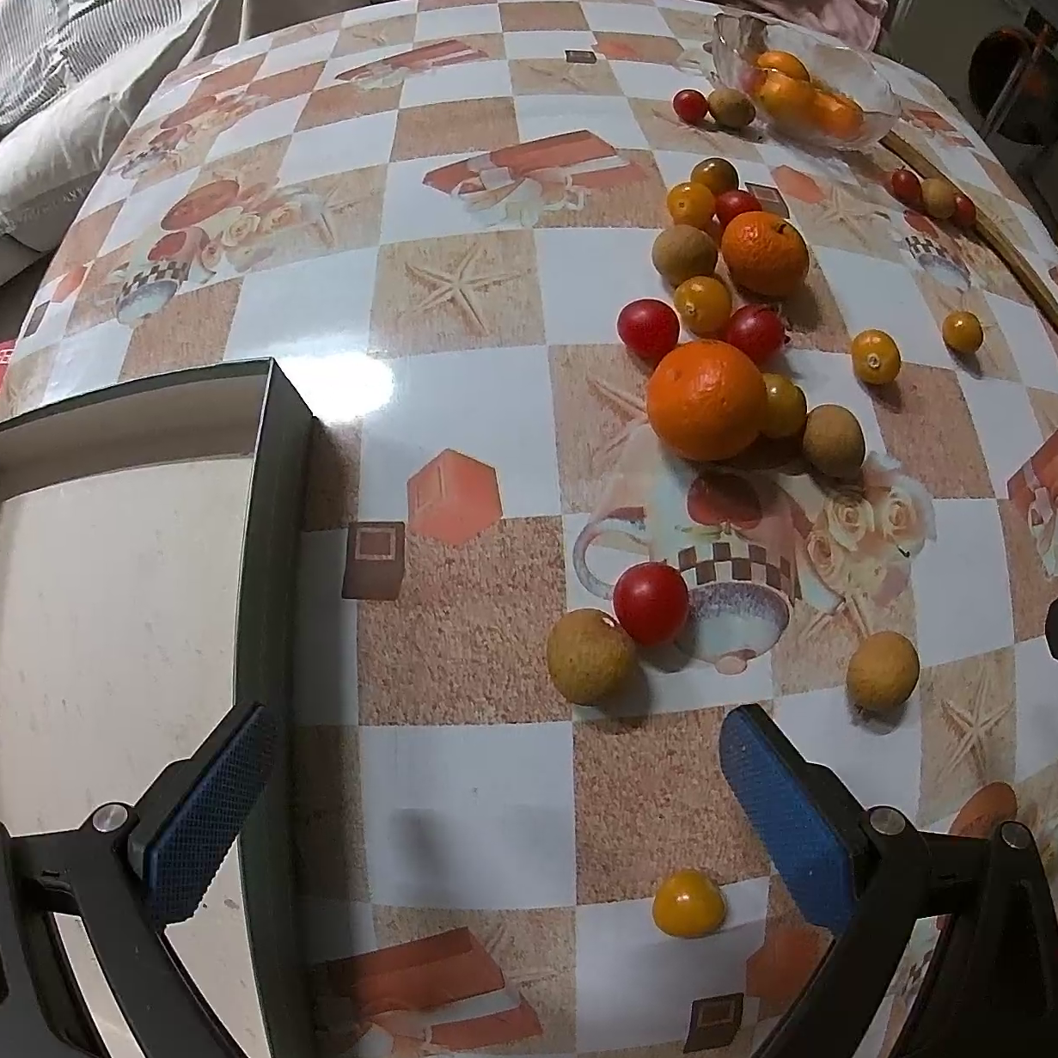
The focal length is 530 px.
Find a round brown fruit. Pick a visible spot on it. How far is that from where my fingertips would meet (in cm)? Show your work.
Where the fingertips would meet: at (495, 690), depth ≈ 13.1 cm
Round brown fruit: at (588, 646), depth ≈ 13.6 cm
Ahead = object depth − fingertip depth = 13.6 − 13.1 = 0.5 cm
Right of the fingertips ≈ 2.4 cm
Down from the fingertips ≈ -1.0 cm
Total distance = √(ahead² + right² + down²) = √(0.5² + 2.4² + (-1.0)²) = 2.6 cm
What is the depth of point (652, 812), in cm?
14.3
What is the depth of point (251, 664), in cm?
13.1
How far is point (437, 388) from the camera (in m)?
0.178
